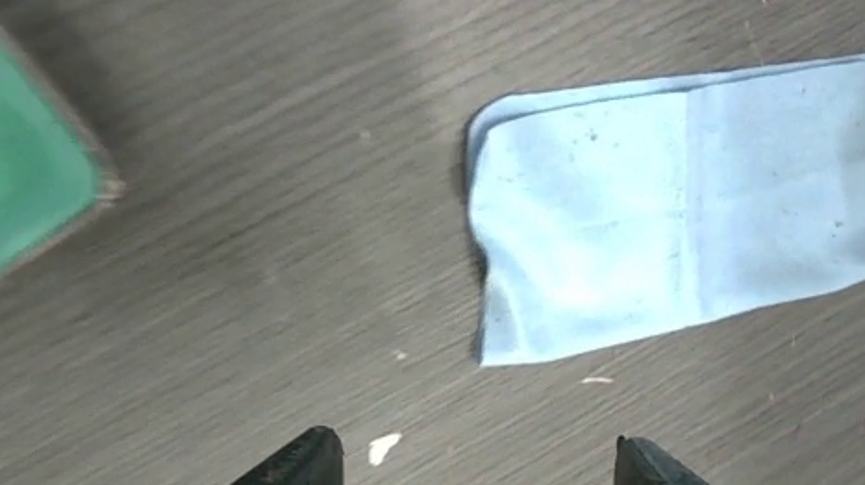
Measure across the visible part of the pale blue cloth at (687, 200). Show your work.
Real size ≈ 7.0 cm
Endpoints: (674, 78), (701, 323)
Size in the image = √((701 - 674)² + (323 - 78)²) = 246 px
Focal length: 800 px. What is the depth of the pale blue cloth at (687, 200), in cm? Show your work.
Depth = focal length · real size / size in the image = 800 · 7.0 / 246 = 22.8 cm
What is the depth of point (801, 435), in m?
0.28
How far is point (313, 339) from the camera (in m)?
0.19
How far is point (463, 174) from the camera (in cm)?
19.0
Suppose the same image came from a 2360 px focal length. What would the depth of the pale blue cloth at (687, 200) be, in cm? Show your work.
Depth = focal length · real size / size in the image = 2360 · 7.0 / 246 = 67.2 cm
